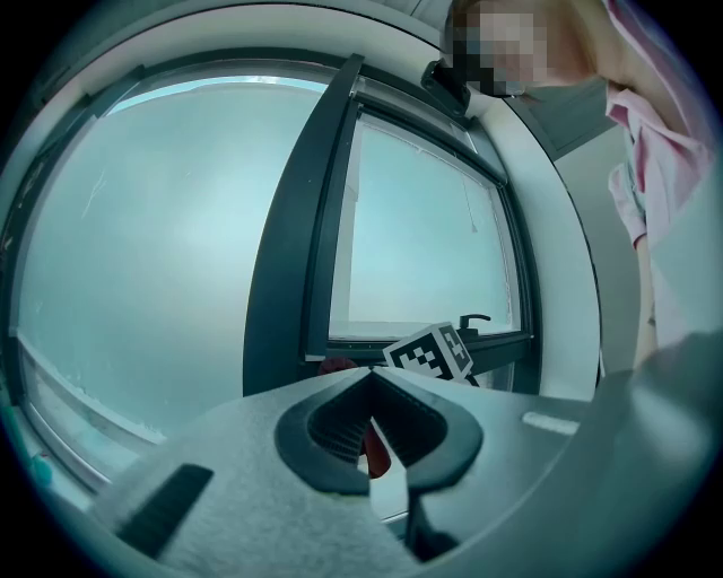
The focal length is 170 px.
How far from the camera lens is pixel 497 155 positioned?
0.714 m

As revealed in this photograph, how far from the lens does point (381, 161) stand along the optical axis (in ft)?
1.619

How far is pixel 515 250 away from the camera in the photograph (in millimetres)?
617

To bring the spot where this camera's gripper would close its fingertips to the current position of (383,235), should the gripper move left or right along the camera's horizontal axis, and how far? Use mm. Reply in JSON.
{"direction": "right", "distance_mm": 41}

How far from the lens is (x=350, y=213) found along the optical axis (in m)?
0.420

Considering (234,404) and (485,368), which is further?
(485,368)

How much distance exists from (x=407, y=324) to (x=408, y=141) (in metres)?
0.698

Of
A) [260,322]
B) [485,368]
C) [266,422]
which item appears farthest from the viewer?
[485,368]

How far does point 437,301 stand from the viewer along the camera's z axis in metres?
0.465

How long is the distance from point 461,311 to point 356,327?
0.344 metres

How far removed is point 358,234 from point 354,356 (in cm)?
28.6

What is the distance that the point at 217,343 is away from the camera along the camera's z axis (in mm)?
265

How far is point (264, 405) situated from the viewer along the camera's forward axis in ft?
0.202

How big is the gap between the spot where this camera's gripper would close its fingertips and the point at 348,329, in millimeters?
266

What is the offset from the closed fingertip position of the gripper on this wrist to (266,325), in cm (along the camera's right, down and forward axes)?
(-14.5, 0.2, 10.5)

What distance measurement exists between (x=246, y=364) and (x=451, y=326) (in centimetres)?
27.8

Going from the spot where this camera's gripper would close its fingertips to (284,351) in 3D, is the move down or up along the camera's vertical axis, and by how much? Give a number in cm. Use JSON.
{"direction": "down", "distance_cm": 3.9}

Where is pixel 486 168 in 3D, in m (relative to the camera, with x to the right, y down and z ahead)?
(0.566, -0.548, 0.606)

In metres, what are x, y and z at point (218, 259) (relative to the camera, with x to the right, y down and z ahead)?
(-0.304, -0.056, 0.290)

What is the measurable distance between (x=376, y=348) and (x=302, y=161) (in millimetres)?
387

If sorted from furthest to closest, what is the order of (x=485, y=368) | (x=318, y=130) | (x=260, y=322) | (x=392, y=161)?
(x=392, y=161)
(x=485, y=368)
(x=318, y=130)
(x=260, y=322)

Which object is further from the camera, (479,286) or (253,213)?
(479,286)

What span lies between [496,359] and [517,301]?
339 mm

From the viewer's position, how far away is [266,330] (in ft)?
0.701

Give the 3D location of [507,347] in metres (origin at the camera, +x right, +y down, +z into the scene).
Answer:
(0.477, 0.206, 0.456)

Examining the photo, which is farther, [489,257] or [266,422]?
[489,257]

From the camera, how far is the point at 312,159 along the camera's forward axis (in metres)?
0.283
